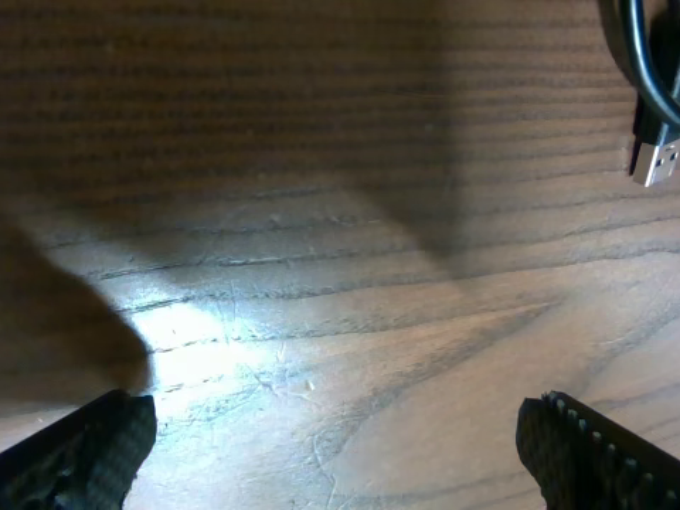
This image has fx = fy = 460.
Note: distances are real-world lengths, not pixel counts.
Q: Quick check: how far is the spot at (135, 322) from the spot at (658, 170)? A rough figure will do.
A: Roughly 14 cm.
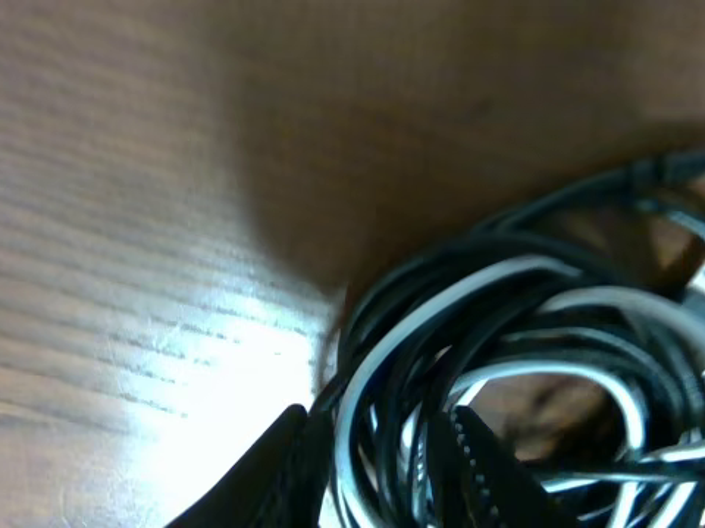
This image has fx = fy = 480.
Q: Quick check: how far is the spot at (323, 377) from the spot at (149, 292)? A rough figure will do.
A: Roughly 5 cm.
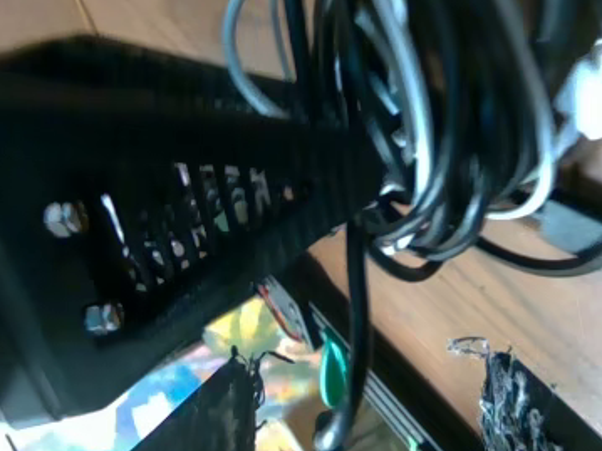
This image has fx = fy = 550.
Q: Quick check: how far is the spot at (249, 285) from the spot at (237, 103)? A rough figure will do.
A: Roughly 6 cm.
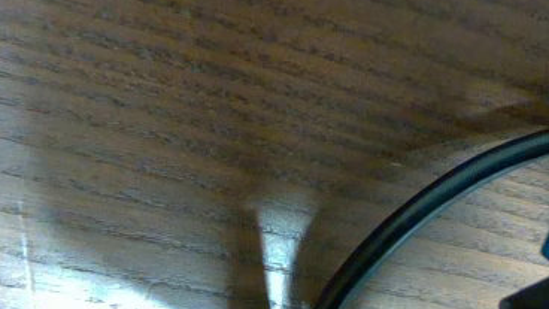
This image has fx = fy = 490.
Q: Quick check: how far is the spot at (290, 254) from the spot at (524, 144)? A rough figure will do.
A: Roughly 4 cm.
